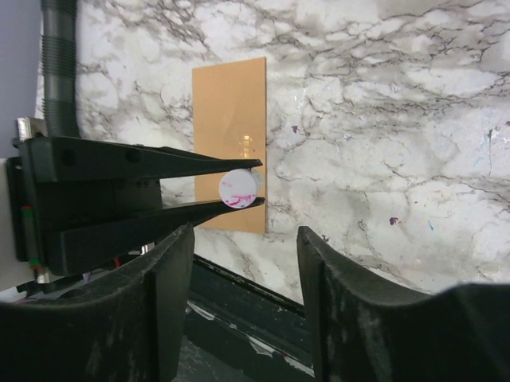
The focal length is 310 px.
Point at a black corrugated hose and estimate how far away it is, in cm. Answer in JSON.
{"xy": [59, 113], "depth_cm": 50.8}
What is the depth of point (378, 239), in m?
0.348
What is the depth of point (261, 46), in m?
0.381
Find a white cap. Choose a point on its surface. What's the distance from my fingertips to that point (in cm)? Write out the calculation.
Where the fingertips would meet: at (245, 234), depth ~ 14.9 cm
White cap: at (240, 185), depth ~ 18.1 cm
Forward = object depth - fingertip depth = 18.1 - 14.9 = 3.2 cm
Right of the fingertips ~ -0.4 cm
Down from the fingertips ~ -2.4 cm
Distance = sqrt(forward**2 + right**2 + down**2) = sqrt(3.2**2 + (-0.4)**2 + (-2.4)**2) = 4.0 cm
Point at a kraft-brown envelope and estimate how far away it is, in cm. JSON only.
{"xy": [229, 91], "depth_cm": 40.5}
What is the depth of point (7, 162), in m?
0.140
